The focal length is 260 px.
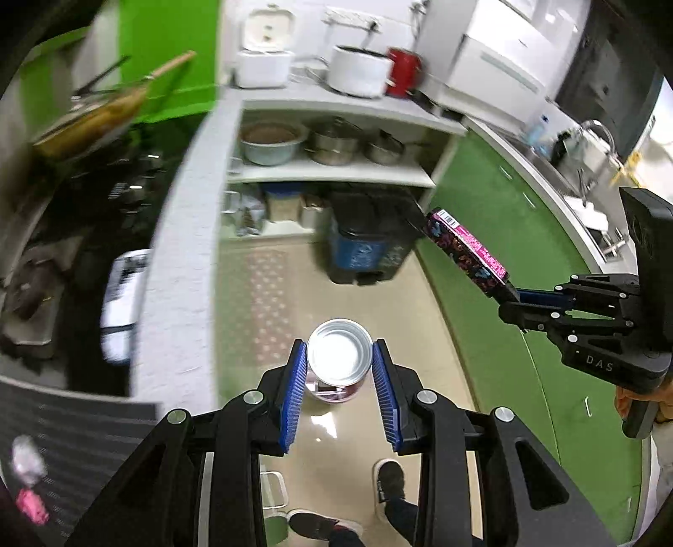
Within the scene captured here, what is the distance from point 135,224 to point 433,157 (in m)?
1.43

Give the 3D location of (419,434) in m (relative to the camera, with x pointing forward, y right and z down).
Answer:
(0.065, 0.024, 0.044)

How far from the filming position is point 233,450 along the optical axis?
2.02 inches

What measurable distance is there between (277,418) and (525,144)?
1422 millimetres

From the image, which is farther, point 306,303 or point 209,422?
point 306,303

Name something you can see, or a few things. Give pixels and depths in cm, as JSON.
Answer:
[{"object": "round silver metal can", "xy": [340, 358], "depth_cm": 12.5}]

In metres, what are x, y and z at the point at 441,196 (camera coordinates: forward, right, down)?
(1.148, 0.500, -0.434)

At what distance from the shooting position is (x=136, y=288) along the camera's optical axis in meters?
0.24

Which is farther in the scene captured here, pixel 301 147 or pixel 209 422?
pixel 301 147

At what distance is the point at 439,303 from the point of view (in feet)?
4.25

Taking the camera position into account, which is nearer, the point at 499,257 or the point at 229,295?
the point at 229,295

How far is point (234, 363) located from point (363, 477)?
2.453ft

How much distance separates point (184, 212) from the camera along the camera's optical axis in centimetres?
32.4

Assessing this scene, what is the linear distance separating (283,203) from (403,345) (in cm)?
86.3

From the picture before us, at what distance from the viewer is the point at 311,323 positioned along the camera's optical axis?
1112 mm

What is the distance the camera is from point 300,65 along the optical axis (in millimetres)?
801

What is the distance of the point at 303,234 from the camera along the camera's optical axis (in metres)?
1.29

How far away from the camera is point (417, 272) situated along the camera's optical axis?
139.0cm
